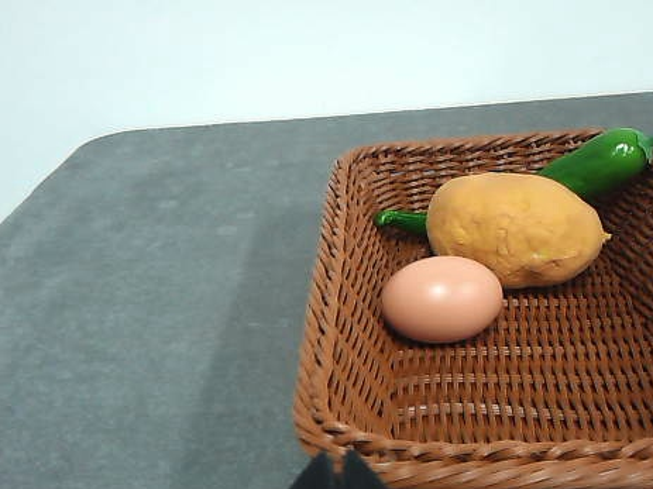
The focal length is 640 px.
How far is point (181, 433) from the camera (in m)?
0.303
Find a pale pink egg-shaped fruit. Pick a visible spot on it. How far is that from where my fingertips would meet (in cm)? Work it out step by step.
Where the fingertips would meet: at (342, 470), depth ≈ 12.3 cm
Pale pink egg-shaped fruit: at (443, 296), depth ≈ 30.5 cm
Ahead = object depth - fingertip depth = 30.5 - 12.3 = 18.2 cm
Right of the fingertips ≈ 4.9 cm
Down from the fingertips ≈ -3.9 cm
Straight-line distance = sqrt(ahead^2 + right^2 + down^2) = sqrt(18.2^2 + 4.9^2 + (-3.9)^2) = 19.2 cm
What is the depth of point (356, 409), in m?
0.253
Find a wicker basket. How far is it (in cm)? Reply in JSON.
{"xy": [356, 402], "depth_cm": 25.5}
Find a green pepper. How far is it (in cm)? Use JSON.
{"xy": [602, 159], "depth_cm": 36.8}
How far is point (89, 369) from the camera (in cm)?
35.0
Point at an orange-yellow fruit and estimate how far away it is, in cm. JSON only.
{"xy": [518, 230], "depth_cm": 32.5}
